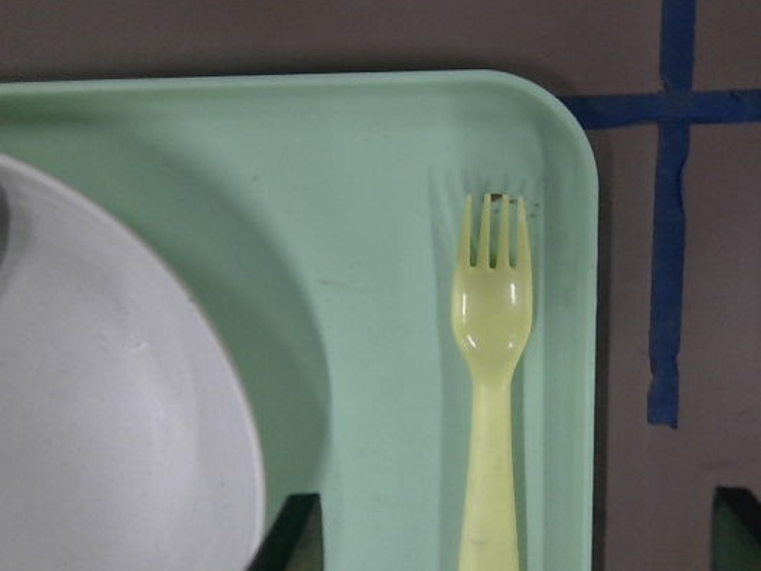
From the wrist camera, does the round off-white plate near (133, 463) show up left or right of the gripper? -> left
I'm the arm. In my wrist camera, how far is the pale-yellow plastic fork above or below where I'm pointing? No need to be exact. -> up 2 inches
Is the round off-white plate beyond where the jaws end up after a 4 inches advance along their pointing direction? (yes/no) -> no
